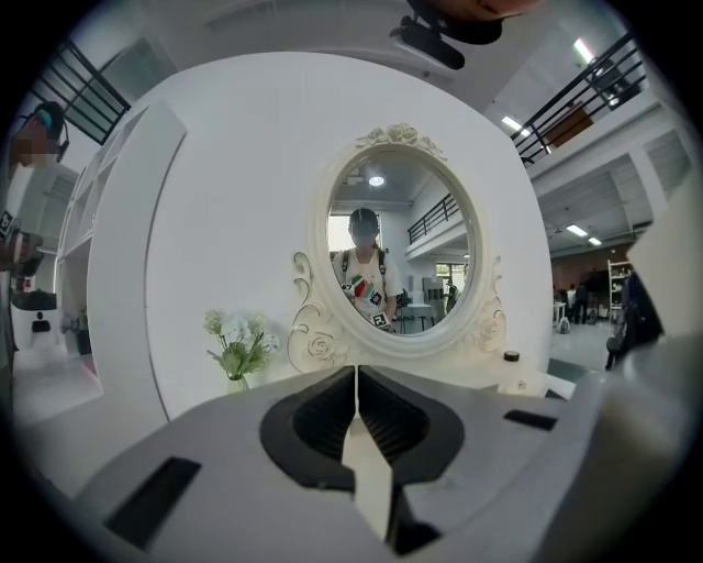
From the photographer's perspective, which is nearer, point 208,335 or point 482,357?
point 208,335

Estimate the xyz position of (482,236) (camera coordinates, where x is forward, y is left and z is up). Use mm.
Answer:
(430, -400, 146)

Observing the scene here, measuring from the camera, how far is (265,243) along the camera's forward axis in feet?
1.26

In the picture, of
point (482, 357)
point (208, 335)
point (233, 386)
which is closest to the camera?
point (233, 386)

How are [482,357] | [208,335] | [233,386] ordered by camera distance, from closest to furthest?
[233,386] < [208,335] < [482,357]

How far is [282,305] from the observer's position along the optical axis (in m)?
0.38

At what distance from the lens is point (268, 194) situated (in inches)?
15.27

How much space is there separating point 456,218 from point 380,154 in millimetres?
326

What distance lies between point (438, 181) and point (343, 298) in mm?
511

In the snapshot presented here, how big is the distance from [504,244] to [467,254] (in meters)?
0.16

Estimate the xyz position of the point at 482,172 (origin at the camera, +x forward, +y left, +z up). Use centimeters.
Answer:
(46.4, -48.9, 42.6)

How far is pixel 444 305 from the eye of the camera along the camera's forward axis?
0.47 m

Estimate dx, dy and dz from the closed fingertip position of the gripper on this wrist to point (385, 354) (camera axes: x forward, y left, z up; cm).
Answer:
(28.3, -6.9, -12.4)

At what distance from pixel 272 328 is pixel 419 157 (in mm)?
678

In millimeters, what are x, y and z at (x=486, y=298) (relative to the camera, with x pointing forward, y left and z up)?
(424, -399, -45)

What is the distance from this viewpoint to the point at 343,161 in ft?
1.33

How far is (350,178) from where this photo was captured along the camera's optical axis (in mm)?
444

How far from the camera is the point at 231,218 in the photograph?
376 millimetres

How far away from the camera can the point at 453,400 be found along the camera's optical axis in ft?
0.18

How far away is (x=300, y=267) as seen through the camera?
38.8cm

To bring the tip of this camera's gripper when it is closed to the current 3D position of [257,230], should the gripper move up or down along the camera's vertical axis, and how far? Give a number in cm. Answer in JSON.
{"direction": "up", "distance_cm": 19.2}

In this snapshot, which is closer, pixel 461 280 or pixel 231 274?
pixel 231 274

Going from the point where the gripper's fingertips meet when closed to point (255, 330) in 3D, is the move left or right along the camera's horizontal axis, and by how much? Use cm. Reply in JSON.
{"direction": "left", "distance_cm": 20.2}

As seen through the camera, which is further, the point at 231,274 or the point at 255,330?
the point at 231,274

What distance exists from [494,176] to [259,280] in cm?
90.9

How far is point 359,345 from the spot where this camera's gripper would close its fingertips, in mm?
297

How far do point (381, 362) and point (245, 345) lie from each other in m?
0.32
